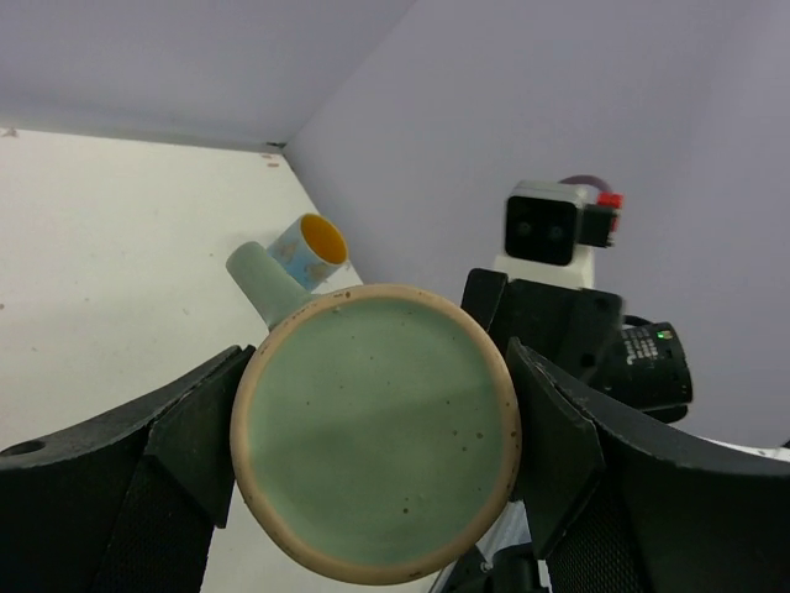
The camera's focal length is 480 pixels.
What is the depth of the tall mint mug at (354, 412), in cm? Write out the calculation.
True span ≈ 7.2 cm
Edges: (233, 415), (517, 409)
Span in the image = √((517 − 233)² + (415 − 409)²) = 284 px
Depth = focal length × true span ÷ span in the image = 480 × 7.2 ÷ 284 = 12.2 cm
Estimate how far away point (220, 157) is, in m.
0.753
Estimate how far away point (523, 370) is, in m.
0.127
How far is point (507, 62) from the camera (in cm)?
74.3
